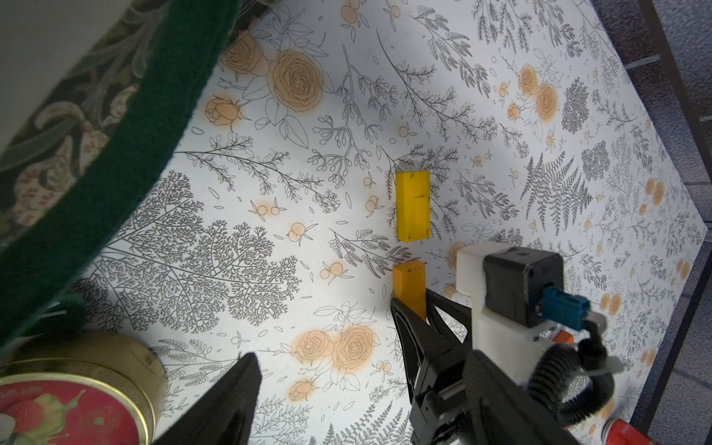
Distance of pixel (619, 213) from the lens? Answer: 40.4 centimeters
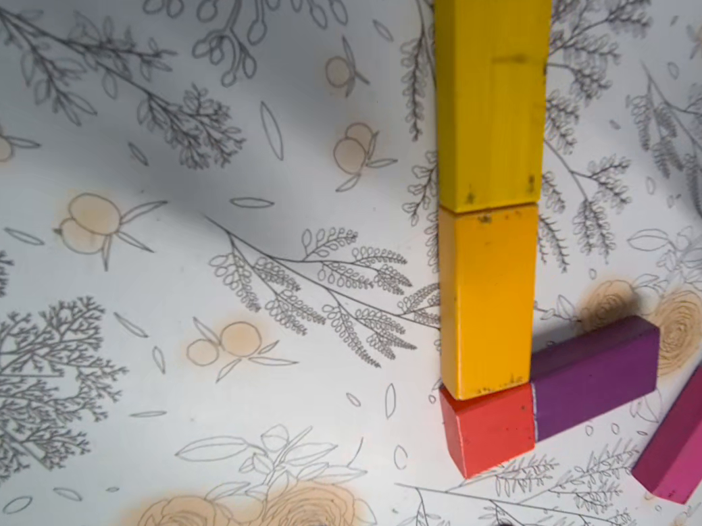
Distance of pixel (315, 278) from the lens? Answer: 14.0 centimeters
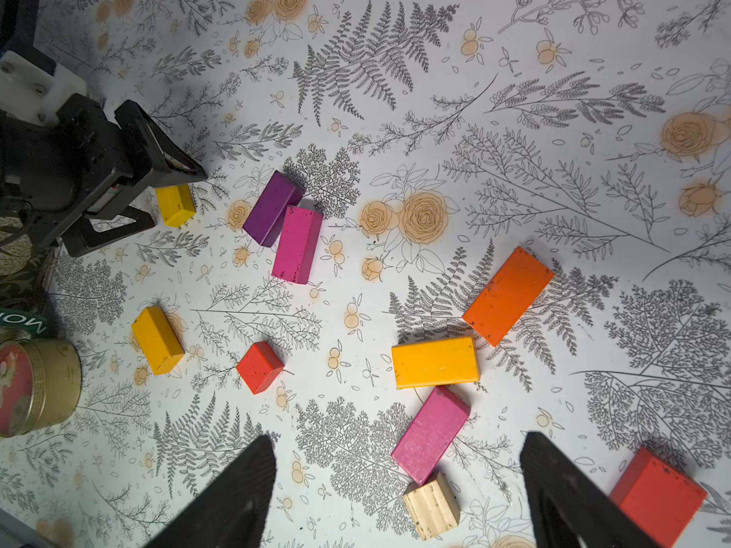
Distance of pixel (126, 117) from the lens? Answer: 26.9 centimeters
